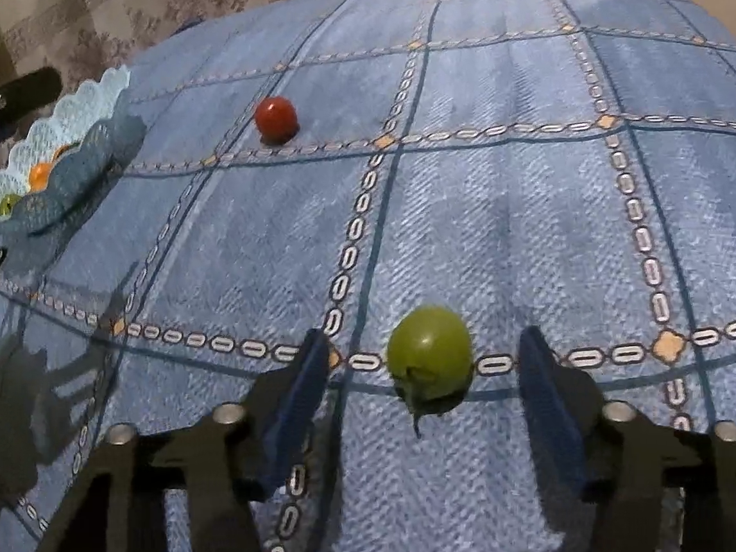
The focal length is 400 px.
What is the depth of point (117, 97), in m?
0.233
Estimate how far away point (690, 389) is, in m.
0.104
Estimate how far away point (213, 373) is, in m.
0.141
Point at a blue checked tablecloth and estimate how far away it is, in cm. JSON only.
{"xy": [492, 208], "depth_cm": 17.6}
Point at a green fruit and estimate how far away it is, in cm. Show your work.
Position in the image: (429, 353)
Endpoints: (392, 379), (471, 336)
Apparent size = √((471 - 392)² + (379 - 336)²) = 90 px
Physical size ≈ 2.8 cm
Distance from the camera = focal length × physical size / apparent size = 400 × 2.8 / 90 = 12.4 cm
